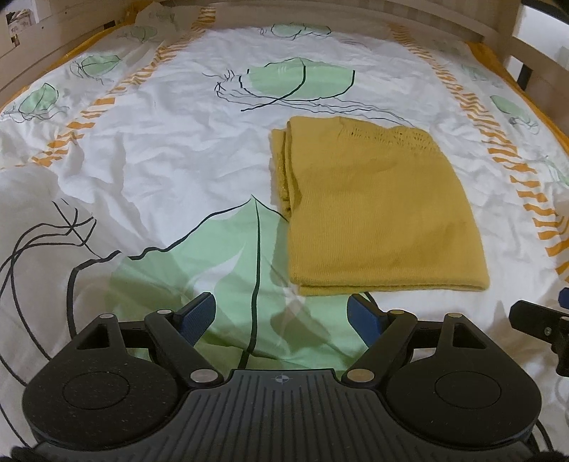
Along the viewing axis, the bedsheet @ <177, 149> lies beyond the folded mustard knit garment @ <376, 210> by 91 mm.
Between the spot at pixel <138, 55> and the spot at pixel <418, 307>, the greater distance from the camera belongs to the spot at pixel <138, 55>.
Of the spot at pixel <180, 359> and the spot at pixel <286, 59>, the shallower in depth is the spot at pixel <180, 359>.
